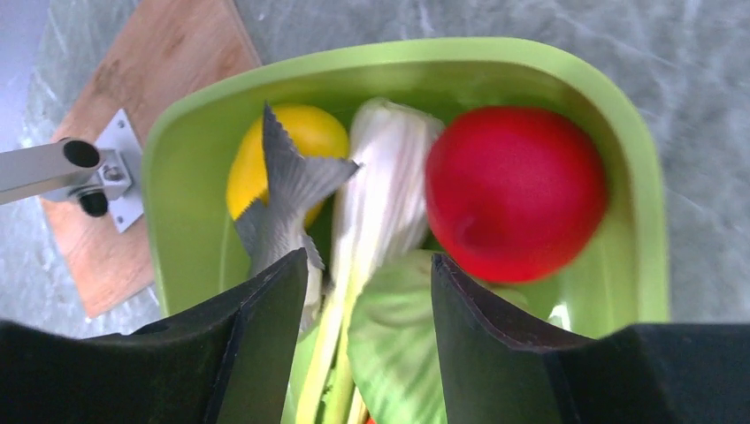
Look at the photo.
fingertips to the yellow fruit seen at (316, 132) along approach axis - 81 mm.
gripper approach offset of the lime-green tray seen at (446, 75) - 61 mm.
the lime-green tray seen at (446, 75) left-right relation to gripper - Right.
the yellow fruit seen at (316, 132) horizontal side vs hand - Left.
